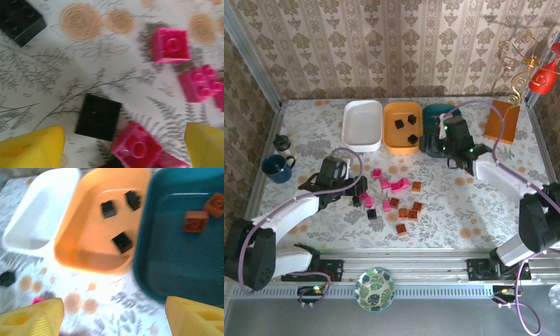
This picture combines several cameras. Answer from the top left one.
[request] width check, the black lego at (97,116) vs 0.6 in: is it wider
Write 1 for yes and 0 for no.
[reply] 1
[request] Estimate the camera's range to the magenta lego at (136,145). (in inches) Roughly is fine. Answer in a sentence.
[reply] The magenta lego at (136,145) sits about 5 in away.
